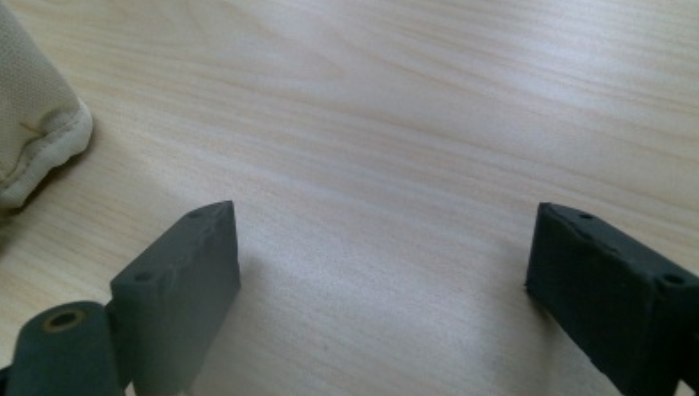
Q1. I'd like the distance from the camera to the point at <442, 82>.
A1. 141 mm

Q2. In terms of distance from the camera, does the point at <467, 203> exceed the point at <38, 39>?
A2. no

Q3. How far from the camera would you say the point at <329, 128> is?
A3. 131 mm

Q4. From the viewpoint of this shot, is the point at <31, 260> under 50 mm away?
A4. no

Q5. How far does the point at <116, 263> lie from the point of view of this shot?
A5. 107 mm

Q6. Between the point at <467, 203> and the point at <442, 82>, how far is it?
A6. 50 mm

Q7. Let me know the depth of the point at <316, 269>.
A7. 106 mm

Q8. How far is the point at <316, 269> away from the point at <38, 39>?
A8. 149 mm

